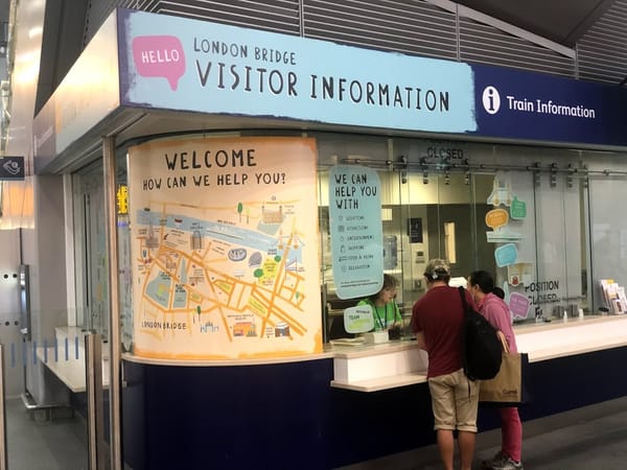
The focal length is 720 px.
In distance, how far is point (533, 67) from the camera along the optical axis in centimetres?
708

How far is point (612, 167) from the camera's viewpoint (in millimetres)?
7938

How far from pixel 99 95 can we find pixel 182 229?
3.85ft

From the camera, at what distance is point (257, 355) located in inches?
210

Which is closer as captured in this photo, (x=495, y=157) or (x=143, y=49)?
(x=143, y=49)

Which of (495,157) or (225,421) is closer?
(225,421)

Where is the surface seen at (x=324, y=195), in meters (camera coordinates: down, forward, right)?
(-0.31, 5.67, 0.09)

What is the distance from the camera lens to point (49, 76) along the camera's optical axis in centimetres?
746

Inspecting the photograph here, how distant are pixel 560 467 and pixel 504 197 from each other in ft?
8.27

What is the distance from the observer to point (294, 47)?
16.2ft

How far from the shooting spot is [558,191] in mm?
7480

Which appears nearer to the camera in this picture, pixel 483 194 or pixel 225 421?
pixel 225 421

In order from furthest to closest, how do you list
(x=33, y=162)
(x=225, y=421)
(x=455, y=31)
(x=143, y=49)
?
1. (x=33, y=162)
2. (x=455, y=31)
3. (x=225, y=421)
4. (x=143, y=49)

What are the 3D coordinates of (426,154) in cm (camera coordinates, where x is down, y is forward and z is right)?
(-72, 640, 100)

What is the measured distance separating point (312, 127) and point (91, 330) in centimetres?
229

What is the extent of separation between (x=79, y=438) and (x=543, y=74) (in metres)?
5.22

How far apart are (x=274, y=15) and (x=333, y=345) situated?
8.45 feet

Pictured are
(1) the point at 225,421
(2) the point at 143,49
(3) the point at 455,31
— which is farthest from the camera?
(3) the point at 455,31

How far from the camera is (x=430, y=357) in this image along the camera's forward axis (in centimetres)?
541

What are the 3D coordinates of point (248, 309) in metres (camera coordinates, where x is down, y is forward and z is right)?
(0.55, 5.32, -0.48)

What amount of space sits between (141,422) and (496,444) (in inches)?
128

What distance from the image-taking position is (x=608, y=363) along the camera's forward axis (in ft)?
25.6

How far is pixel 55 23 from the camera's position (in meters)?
7.20
